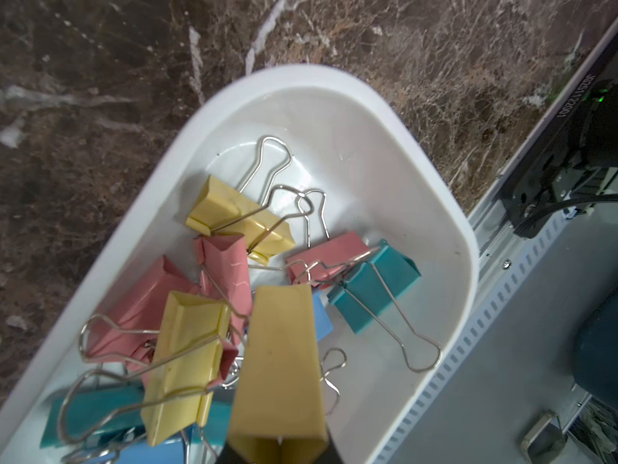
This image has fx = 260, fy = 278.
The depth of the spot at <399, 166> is 107 millimeters.
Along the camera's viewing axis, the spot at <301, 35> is 131 millimeters out.
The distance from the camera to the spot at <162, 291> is 113 millimeters.
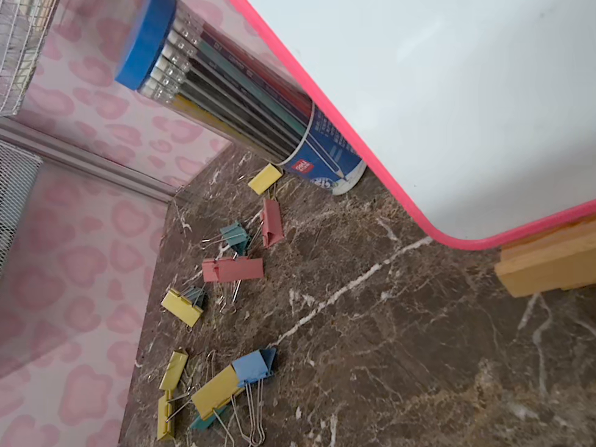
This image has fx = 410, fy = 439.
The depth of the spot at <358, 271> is 341 millimeters.
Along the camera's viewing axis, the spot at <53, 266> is 753 millimeters out.
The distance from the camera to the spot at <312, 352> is 358 millimeters.
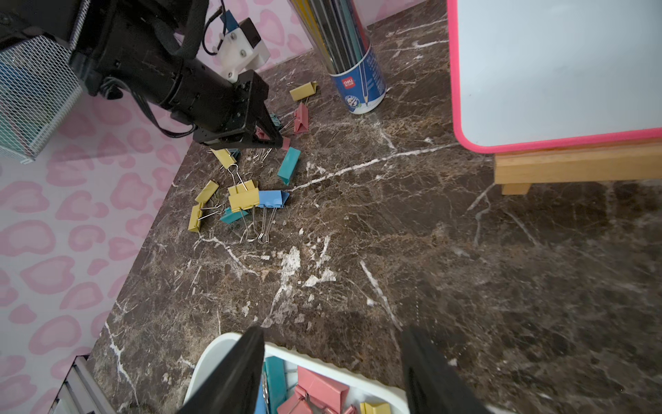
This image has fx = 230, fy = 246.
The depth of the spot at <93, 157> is 526 millimeters.
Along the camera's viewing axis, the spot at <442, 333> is 202 millimeters out.
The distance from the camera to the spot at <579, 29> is 130 millimeters.
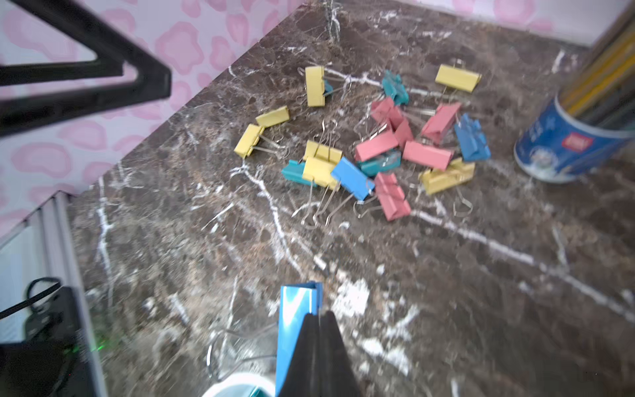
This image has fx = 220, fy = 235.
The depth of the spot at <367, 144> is 274 millimeters.
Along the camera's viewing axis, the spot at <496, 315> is 201 millimeters out.
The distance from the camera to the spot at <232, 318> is 256 millimeters.
